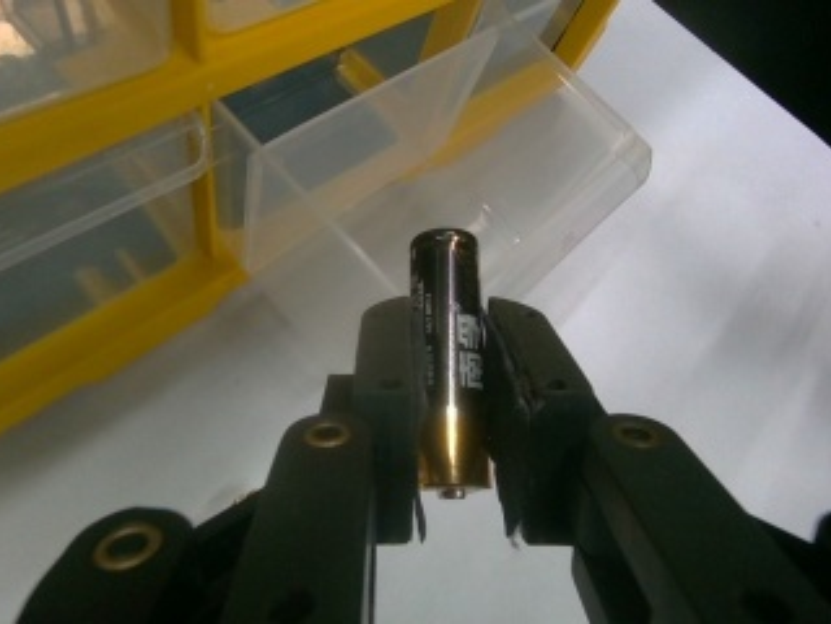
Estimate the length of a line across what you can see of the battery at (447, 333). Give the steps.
True size ≈ 4.3 cm
Edge pixels: (444, 229), (454, 497)
Size in the image = √((454 - 444)² + (497 - 229)²) = 268 px
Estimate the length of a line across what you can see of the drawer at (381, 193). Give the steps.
True size ≈ 14.1 cm
Edge pixels: (237, 254), (601, 102)
Size in the image = √((601 - 237)² + (254 - 102)²) = 394 px
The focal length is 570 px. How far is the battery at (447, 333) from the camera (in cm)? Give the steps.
Depth = focal length · true size / size in the image = 570 · 4.3 / 268 = 9.1 cm
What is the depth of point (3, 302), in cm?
16.7
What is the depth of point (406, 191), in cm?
29.0
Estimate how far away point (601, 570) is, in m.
0.068
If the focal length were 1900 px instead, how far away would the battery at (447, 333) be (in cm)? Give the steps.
Depth = focal length · true size / size in the image = 1900 · 4.3 / 268 = 30.5 cm
